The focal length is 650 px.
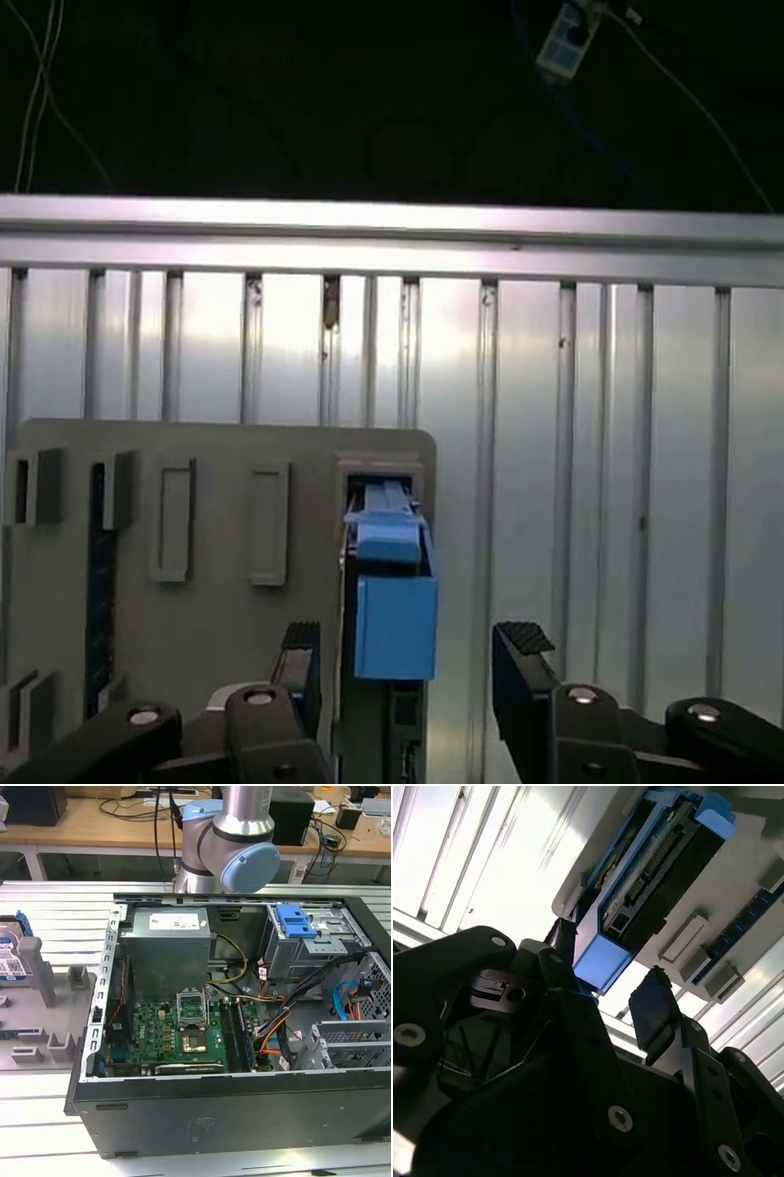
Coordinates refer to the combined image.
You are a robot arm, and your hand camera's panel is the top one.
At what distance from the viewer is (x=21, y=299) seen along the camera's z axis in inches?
12.82

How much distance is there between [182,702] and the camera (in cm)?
31.2

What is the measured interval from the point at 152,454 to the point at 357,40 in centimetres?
109.0

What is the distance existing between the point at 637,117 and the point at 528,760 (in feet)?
4.22

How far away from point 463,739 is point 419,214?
26.6 centimetres

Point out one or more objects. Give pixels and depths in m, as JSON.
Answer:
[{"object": "disk", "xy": [394, 612], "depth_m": 0.166}, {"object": "ribbed aluminium table", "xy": [635, 488], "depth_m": 0.336}]

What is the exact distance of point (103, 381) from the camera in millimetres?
324

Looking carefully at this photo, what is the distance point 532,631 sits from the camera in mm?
153

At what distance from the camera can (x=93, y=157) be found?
1153mm

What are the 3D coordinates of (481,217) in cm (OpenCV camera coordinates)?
(4.5, -8.8, 33.1)

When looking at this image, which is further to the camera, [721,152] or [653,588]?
[721,152]

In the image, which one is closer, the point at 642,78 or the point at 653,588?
the point at 653,588

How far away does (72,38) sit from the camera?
3.799ft

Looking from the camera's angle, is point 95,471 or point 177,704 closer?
point 95,471

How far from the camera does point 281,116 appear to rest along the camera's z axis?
116.6 centimetres

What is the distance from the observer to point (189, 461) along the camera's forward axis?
307 mm

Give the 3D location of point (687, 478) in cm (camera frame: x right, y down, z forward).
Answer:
(15.0, 4.5, 33.5)

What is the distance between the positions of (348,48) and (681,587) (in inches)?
44.48
